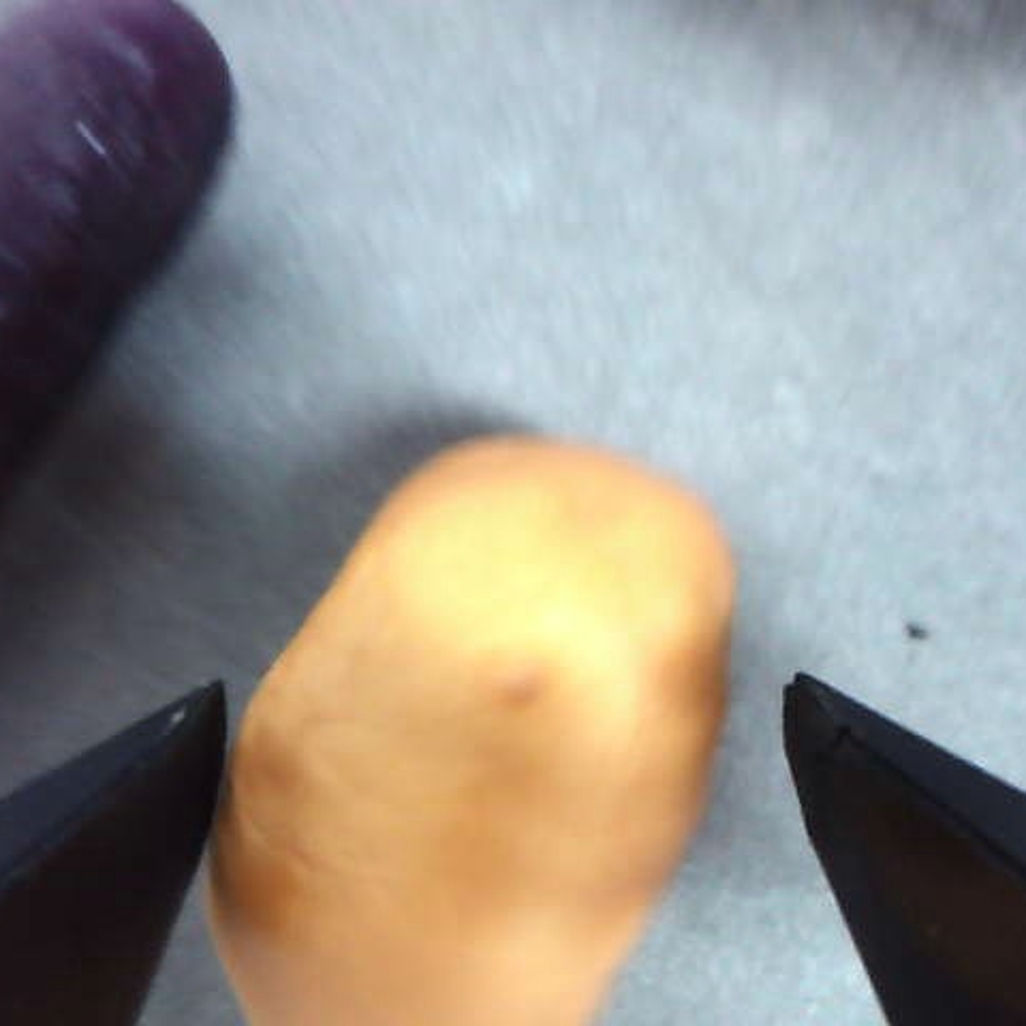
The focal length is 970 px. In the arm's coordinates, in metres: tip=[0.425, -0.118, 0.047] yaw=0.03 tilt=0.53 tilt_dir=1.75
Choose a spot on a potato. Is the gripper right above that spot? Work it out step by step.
Potato: pixel (482, 708)
Spot straight below the gripper: (507, 711)
Offset right in the image ≈ 0.000 m
Offset up in the image ≈ 0.001 m
Image right, in the arm's axes = (cos(yaw), sin(yaw)) = (cos(0.03), sin(0.03)) = (1.000, 0.030)
Image up, in the arm's axes = (-sin(yaw), cos(yaw)) = (-0.030, 1.000)
Move = offset right × image right + offset up × image up = 0.000 × (1.000, 0.030) + 0.001 × (-0.030, 1.000) = (0.000, 0.001) m
Goal = tip + move = (0.425, -0.118) + (0.000, 0.001) = (0.425, -0.117) m
Length of the move = √(0.000² + 0.001²) = 0.001 m
Lined up (within 0.02 m)? 0.001 < 0.02, so yes
